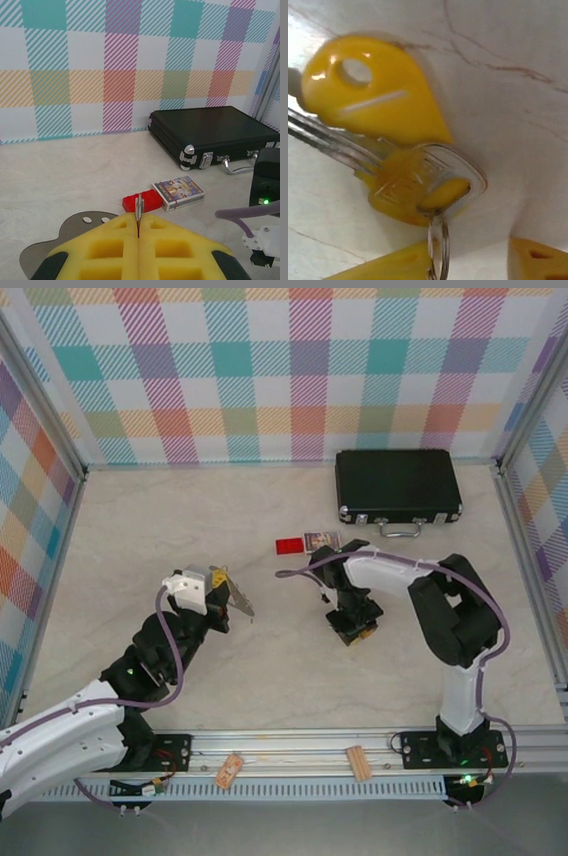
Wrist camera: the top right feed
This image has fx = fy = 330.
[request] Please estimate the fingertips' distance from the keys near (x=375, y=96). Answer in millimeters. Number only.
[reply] 57
